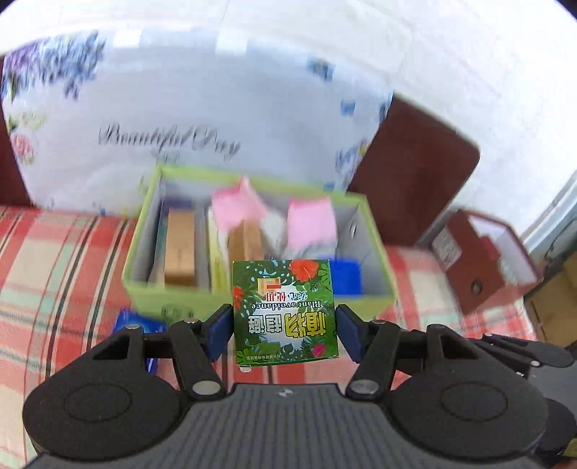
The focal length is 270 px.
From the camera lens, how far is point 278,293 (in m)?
0.14

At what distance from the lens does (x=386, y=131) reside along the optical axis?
29.4 cm

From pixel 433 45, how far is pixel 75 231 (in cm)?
52.7

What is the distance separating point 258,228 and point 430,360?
0.26 meters

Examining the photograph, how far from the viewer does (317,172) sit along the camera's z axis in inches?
13.06

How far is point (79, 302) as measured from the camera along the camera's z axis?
9.43 inches

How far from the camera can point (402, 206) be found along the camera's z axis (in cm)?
40.1

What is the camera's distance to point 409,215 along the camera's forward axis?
41.9 cm

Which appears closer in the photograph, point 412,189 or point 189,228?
point 189,228

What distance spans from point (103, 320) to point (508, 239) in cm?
84.7

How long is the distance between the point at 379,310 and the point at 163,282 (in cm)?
24.2

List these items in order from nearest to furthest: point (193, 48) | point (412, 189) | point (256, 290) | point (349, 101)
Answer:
point (256, 290) → point (193, 48) → point (349, 101) → point (412, 189)

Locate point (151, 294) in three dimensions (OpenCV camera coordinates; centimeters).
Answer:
(-11.5, 4.3, 21.0)

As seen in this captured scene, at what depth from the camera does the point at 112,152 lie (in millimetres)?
261

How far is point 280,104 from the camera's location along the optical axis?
0.837 ft

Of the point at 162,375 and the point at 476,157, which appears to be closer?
the point at 162,375

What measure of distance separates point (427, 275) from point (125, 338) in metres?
0.48

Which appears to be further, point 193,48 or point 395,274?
point 395,274

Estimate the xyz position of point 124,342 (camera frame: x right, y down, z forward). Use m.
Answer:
(-0.058, 0.035, 0.079)

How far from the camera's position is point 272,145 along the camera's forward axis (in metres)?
0.29

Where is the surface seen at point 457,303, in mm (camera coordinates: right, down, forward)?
(324, 112, 420)

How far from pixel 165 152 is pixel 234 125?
0.09 meters

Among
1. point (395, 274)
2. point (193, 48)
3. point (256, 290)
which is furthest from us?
point (395, 274)
